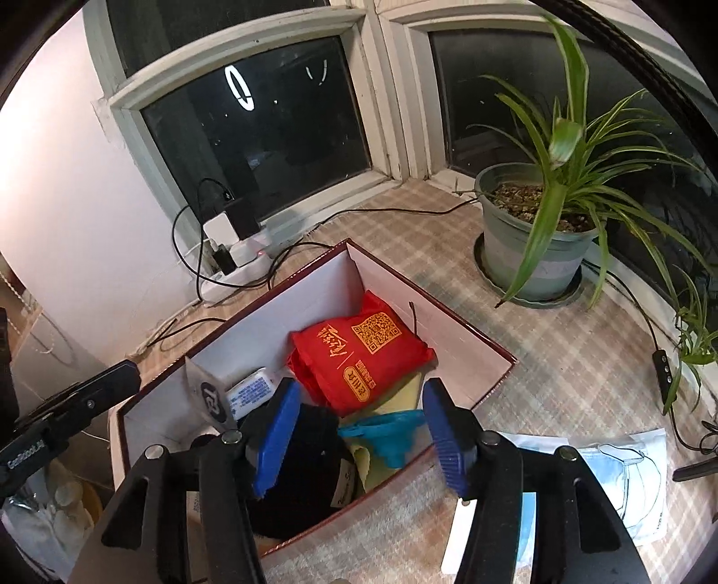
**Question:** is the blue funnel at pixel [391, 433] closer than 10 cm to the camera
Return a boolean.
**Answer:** false

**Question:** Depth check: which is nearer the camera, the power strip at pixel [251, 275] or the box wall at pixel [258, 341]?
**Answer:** box wall

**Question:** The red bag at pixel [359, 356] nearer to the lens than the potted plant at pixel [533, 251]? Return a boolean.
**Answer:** false

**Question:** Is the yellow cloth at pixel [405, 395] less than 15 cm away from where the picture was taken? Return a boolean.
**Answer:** false

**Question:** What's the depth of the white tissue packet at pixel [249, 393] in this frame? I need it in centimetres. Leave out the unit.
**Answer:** 23.4

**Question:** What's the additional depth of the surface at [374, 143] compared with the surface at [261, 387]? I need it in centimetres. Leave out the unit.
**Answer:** 23.1

